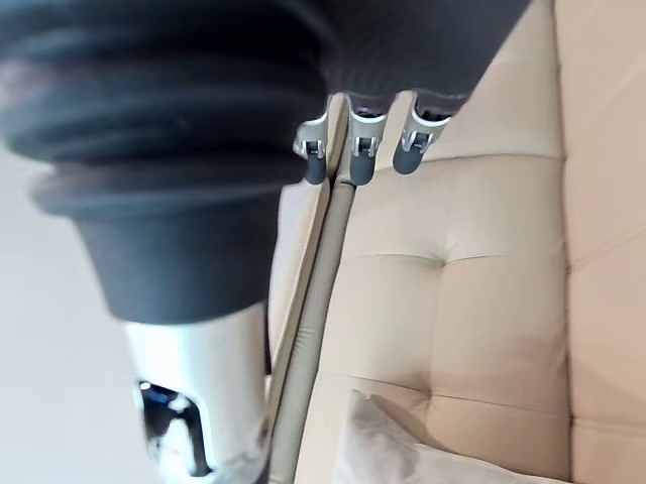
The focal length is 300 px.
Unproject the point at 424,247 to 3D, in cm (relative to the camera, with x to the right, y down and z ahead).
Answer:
(19.9, -1.1, 55.2)

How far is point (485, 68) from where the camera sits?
0.075 m

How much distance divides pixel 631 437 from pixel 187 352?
1.500 feet

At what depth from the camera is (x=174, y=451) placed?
6.8 centimetres

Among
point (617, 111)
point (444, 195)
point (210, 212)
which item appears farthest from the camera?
point (444, 195)

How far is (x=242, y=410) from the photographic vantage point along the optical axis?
73mm

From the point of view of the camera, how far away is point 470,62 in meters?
0.072

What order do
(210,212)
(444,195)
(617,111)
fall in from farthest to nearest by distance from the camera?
(444,195) → (617,111) → (210,212)

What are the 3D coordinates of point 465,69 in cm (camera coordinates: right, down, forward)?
(3.7, -4.6, 7.4)

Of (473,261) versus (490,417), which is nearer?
(490,417)

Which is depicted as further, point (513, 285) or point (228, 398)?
point (513, 285)

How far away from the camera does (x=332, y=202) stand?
761 mm

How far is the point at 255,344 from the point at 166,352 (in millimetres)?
20

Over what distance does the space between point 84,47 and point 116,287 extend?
0.042 meters

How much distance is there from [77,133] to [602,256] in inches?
20.71

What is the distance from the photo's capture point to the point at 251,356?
0.073 metres

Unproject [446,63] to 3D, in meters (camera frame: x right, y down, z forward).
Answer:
(0.032, -0.046, 0.073)

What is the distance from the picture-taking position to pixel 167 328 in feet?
0.207

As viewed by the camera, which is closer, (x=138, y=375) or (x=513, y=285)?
(x=138, y=375)

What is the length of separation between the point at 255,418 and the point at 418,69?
0.096 meters

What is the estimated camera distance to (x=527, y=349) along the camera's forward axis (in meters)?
0.412

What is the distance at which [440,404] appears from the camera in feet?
1.410

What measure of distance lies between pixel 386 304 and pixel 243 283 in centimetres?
50.4
